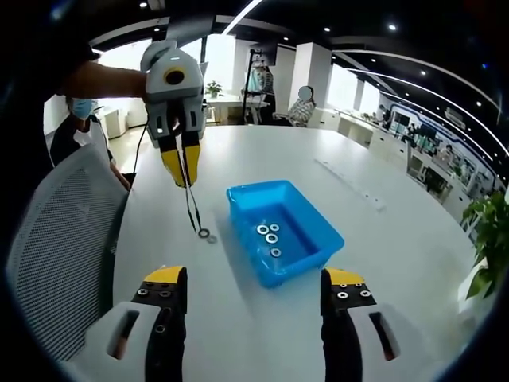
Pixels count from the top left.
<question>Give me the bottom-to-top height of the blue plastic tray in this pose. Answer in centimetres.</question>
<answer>5.2 cm</answer>
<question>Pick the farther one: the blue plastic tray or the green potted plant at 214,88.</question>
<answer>The green potted plant</answer>
